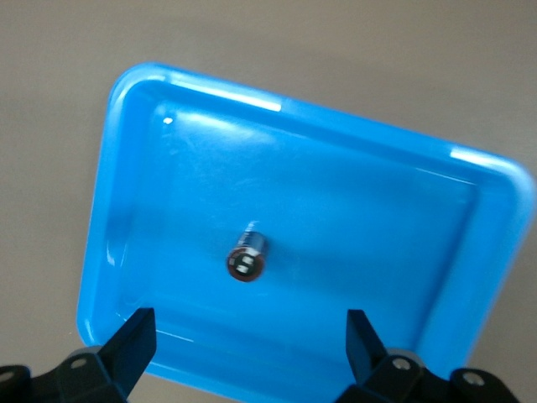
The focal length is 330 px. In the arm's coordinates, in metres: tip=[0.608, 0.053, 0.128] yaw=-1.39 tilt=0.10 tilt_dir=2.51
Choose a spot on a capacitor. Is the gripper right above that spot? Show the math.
Capacitor: pixel (247, 256)
Spot straight below the gripper: (267, 262)
Offset right in the image ≈ -0.015 m
Offset up in the image ≈ 0.009 m
Image right, in the arm's axes = (cos(yaw), sin(yaw)) = (cos(-1.39), sin(-1.39)) = (0.180, -0.984)
Image up, in the arm's axes = (-sin(yaw), cos(yaw)) = (0.984, 0.180)
Move = offset right × image right + offset up × image up = -0.015 × (0.180, -0.984) + 0.009 × (0.984, 0.180) = (0.006, 0.016) m
New position = tip + move = (0.608, 0.053) + (0.006, 0.016) = (0.614, 0.069) m
Length of the move = √(0.006² + 0.016²) = 0.017 m
Lined up (within 0.02 m)? 0.017 < 0.02, so yes
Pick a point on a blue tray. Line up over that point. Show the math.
Blue tray: pixel (398, 224)
Spot straight below the gripper: (267, 262)
Offset right in the image ≈ 0.111 m
Offset up in the image ≈ 0.024 m
Image right, in the arm's axes = (cos(yaw), sin(yaw)) = (cos(-1.39), sin(-1.39)) = (0.180, -0.984)
Image up, in the arm's axes = (-sin(yaw), cos(yaw)) = (0.984, 0.180)
Move = offset right × image right + offset up × image up = 0.111 × (0.180, -0.984) + 0.024 × (0.984, 0.180) = (0.044, -0.105) m
New position = tip + move = (0.608, 0.053) + (0.044, -0.105) = (0.652, -0.052) m
Length of the move = √(0.044² + (-0.105)²) = 0.114 m
Lined up before the move (within 0.02 m)? 0.114 ≥ 0.02, so no
